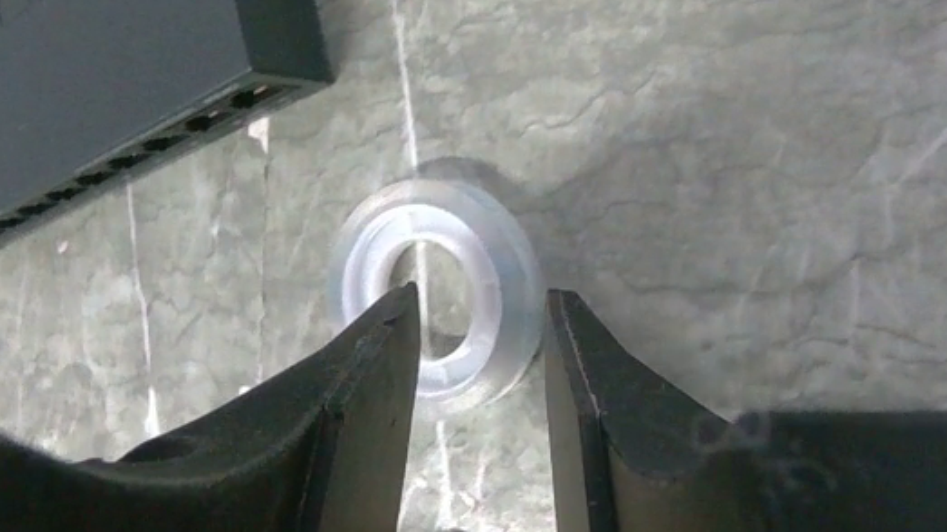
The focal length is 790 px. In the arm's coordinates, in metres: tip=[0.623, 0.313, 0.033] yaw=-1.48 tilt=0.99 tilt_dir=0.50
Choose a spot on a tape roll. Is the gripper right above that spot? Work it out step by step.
Tape roll: at (422, 210)
Where the gripper would land: (502, 301)
Error right in the image: about -0.017 m
Error up in the image: about 0.018 m
Image right, in the arm's axes = (cos(yaw), sin(yaw)) = (cos(-1.48), sin(-1.48)) = (0.091, -0.996)
Image up, in the arm's axes = (-sin(yaw), cos(yaw)) = (0.996, 0.091)
Move = error right * image right + error up * image up = -0.017 * (0.091, -0.996) + 0.018 * (0.996, 0.091) = (0.016, 0.019) m
New position = tip + move = (0.623, 0.313) + (0.016, 0.019) = (0.639, 0.332) m
Length of the move = sqrt(0.016^2 + 0.019^2) = 0.025 m
Lined up (within 0.02 m)? 0.025 >= 0.02, so no
